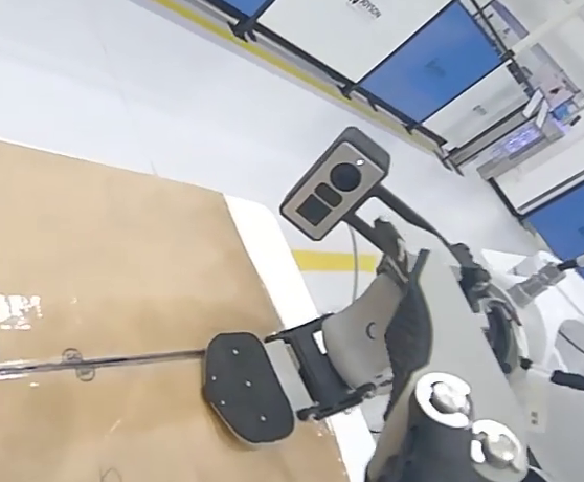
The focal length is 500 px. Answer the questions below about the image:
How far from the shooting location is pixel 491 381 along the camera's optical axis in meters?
0.095

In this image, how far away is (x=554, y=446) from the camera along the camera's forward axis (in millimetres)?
310

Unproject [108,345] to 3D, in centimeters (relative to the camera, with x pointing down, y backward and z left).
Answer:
(4.8, -21.8, 8.2)

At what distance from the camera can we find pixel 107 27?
1968mm

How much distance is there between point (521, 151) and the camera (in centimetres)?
669.2

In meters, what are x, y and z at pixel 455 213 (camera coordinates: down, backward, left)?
(-0.239, -4.752, -1.375)

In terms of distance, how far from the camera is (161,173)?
1.741 meters

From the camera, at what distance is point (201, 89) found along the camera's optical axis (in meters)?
2.350

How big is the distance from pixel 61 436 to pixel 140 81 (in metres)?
1.998

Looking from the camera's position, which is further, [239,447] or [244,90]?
[244,90]

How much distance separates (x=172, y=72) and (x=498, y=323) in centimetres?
217.0

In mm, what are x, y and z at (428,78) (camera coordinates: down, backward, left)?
(-1372, -4548, -1121)

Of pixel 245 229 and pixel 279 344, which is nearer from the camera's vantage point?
pixel 279 344

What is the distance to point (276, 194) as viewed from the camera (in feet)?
7.802

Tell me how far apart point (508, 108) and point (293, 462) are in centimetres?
603.2

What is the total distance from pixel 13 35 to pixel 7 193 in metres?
1.613

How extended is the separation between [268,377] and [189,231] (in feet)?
0.336

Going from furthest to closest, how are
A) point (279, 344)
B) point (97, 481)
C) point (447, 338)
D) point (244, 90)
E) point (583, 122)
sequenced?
point (583, 122), point (244, 90), point (279, 344), point (97, 481), point (447, 338)

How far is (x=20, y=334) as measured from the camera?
18.7 cm

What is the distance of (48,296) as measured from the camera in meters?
0.205

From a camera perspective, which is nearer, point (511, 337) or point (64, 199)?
point (64, 199)

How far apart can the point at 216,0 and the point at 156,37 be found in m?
0.726

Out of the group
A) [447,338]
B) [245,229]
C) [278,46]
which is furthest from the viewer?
[278,46]
